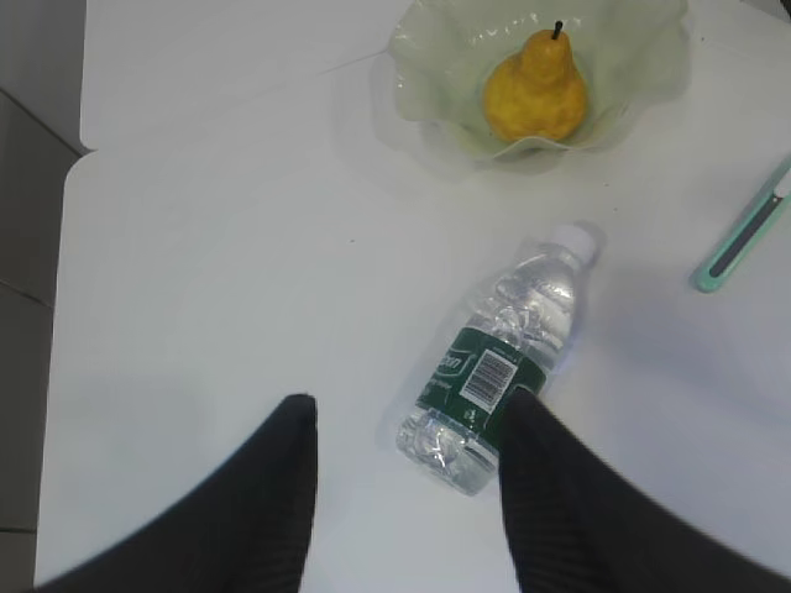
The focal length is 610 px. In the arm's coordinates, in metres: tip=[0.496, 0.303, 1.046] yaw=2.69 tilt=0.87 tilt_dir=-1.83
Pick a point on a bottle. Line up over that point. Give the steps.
Bottle: at (512, 340)
Spot straight below the gripper: (505, 542)
Error right in the image ≈ 0.016 m
Error up in the image ≈ 0.103 m
Image right, in the arm's axes = (cos(yaw), sin(yaw)) = (cos(2.69), sin(2.69)) = (-0.900, 0.436)
Image up, in the arm's axes = (-sin(yaw), cos(yaw)) = (-0.436, -0.900)
Move = error right × image right + error up × image up = 0.016 × (-0.900, 0.436) + 0.103 × (-0.436, -0.900) = (-0.059, -0.086) m
Goal = tip + move = (0.496, 0.303) + (-0.059, -0.086) = (0.437, 0.217) m
Length of the move = √((-0.059)² + (-0.086)²) = 0.104 m
Lined up already (within 0.02 m)? 0.104 ≥ 0.02, so no
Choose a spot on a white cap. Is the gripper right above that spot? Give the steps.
White cap: at (572, 237)
Spot straight below the gripper: (505, 542)
Error right in the image ≈ 0.058 m
Error up in the image ≈ 0.174 m
Image right, in the arm's axes = (cos(yaw), sin(yaw)) = (cos(2.69), sin(2.69)) = (-0.900, 0.436)
Image up, in the arm's axes = (-sin(yaw), cos(yaw)) = (-0.436, -0.900)
Move = error right × image right + error up × image up = 0.058 × (-0.900, 0.436) + 0.174 × (-0.436, -0.900) = (-0.128, -0.131) m
Goal = tip + move = (0.496, 0.303) + (-0.128, -0.131) = (0.368, 0.172) m
Length of the move = √((-0.128)² + (-0.131)²) = 0.183 m
Lined up (within 0.02 m)? 0.183 ≥ 0.02, so no
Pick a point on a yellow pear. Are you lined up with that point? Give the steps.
Yellow pear: at (534, 93)
Spot straight below the gripper: (505, 542)
Error right in the image ≈ 0.044 m
Error up in the image ≈ 0.283 m
Image right, in the arm's axes = (cos(yaw), sin(yaw)) = (cos(2.69), sin(2.69)) = (-0.900, 0.436)
Image up, in the arm's axes = (-sin(yaw), cos(yaw)) = (-0.436, -0.900)
Move = error right × image right + error up × image up = 0.044 × (-0.900, 0.436) + 0.283 × (-0.436, -0.900) = (-0.163, -0.236) m
Goal = tip + move = (0.496, 0.303) + (-0.163, -0.236) = (0.333, 0.067) m
Length of the move = √((-0.163)² + (-0.236)²) = 0.287 m
Lined up (within 0.02 m)? 0.287 ≥ 0.02, so no
